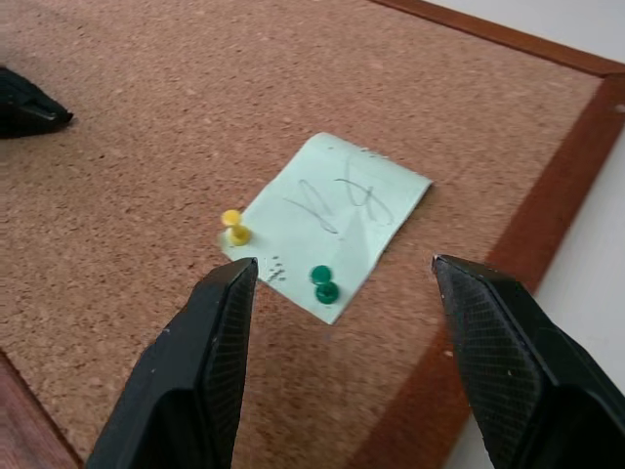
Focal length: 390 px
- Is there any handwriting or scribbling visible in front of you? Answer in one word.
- Yes
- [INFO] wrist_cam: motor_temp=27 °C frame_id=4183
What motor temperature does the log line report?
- The log line reports a motor temperature of 27 °C.
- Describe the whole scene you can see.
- A pale green note with scribbled marks is held on a brown corkboard by a yellow pushpin and a green pushpin. The board has a reddish-brown wooden frame, with a white surface beyond it. Two black gripper fingers reach in from the bottom, and part of another black object shows at the left edge.
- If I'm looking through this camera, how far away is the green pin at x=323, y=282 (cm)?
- 12.2 cm
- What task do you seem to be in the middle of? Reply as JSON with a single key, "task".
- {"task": "pinning a note to a corkboard or removing it"}
